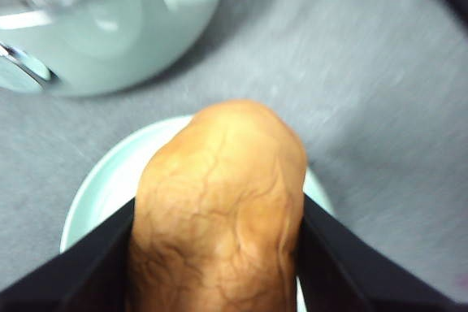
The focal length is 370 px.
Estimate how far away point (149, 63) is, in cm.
28.8
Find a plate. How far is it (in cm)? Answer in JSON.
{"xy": [109, 186], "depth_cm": 29.5}
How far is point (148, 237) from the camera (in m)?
0.09
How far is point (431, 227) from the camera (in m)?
0.28
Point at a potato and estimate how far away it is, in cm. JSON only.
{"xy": [218, 214], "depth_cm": 8.5}
